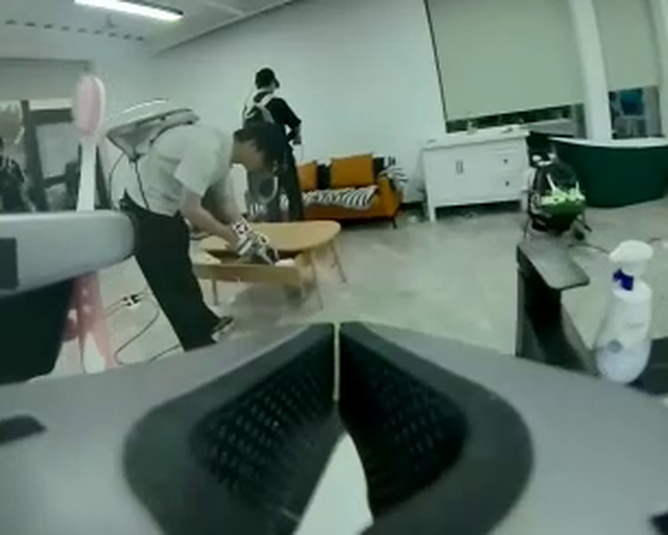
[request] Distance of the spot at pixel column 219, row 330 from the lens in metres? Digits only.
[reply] 1.94
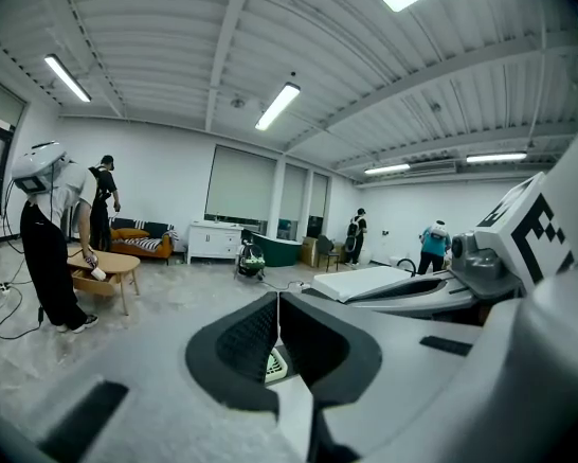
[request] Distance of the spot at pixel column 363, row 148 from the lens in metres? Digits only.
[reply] 3.17
